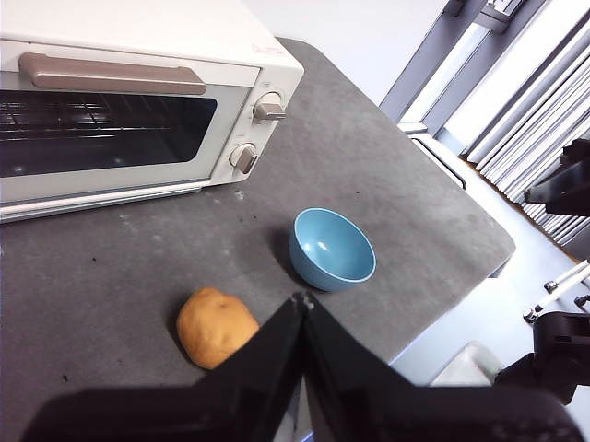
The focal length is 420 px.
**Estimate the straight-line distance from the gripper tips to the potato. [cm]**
About 27.7 centimetres

